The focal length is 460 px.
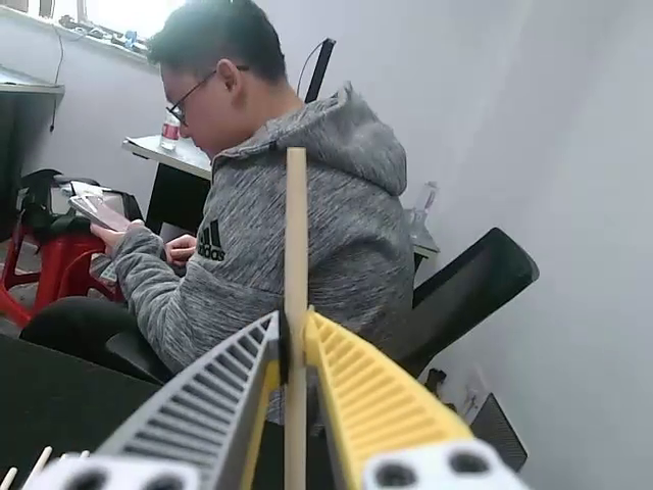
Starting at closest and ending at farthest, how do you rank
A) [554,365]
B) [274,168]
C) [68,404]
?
[68,404] → [274,168] → [554,365]

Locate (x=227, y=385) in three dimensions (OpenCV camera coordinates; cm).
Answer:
(-1.8, 3.0, 9.7)

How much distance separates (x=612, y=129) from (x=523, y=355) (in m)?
0.73

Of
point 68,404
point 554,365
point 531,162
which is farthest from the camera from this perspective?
point 531,162

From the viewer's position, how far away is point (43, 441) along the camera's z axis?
39.3 cm

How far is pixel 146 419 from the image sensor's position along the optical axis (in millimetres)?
86

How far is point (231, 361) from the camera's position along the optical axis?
0.10 m

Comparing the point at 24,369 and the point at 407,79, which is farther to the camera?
the point at 407,79

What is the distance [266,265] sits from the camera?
1.885 feet

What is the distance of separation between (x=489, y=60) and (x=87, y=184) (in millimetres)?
1517

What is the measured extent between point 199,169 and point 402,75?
0.91 metres

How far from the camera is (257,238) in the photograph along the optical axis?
57.5 centimetres

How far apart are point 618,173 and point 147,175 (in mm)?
1692

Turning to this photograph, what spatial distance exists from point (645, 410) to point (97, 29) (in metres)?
2.19

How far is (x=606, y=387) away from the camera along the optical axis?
44.51 inches

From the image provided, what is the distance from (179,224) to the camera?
1.76m

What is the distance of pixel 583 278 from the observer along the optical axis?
51.50 inches

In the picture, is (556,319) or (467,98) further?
(467,98)

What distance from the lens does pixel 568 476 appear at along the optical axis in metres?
1.16

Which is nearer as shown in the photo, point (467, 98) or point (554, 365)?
point (554, 365)

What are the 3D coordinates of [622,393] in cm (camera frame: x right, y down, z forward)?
(71.5, 35.8, 107.8)

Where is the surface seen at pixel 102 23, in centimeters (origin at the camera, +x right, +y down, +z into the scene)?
(-87.0, -88.1, 190.5)

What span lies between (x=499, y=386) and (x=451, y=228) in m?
0.69
